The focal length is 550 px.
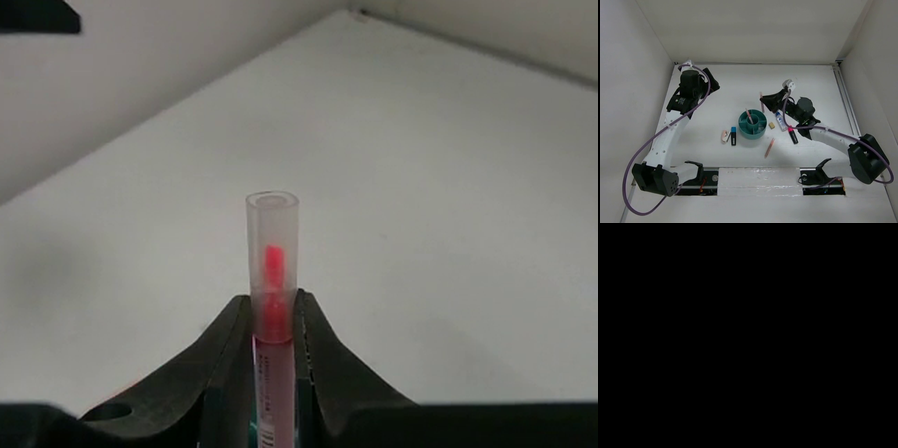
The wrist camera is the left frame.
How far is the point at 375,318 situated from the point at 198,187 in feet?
0.88

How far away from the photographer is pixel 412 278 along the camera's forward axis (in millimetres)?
440

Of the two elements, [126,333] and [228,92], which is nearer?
[126,333]

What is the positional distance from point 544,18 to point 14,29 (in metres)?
0.53

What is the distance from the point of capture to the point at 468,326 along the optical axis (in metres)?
0.40

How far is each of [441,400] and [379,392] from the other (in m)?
0.31

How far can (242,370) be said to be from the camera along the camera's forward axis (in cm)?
10.5

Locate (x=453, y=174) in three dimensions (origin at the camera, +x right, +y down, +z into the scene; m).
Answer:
(0.144, -0.047, 0.516)

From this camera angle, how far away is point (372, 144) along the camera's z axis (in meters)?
0.58

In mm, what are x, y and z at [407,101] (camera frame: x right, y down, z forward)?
(121, -136, 615)

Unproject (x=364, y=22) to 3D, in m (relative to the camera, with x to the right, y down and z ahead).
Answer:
(0.092, -0.284, 0.780)

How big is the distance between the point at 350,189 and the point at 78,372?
0.965ft

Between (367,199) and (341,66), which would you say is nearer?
(367,199)

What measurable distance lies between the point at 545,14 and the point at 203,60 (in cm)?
44.1

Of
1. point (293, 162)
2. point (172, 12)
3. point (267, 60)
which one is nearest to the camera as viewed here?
point (293, 162)

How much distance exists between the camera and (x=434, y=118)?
582 mm

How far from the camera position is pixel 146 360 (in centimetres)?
44.6

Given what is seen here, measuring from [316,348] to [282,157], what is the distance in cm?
50.8

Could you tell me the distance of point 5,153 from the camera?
26.86 inches

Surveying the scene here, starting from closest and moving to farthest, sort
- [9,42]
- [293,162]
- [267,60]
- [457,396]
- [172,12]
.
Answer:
[457,396] < [293,162] < [9,42] < [172,12] < [267,60]

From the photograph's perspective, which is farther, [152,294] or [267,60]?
[267,60]

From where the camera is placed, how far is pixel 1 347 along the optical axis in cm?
49.5

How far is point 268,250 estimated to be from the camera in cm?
13.2
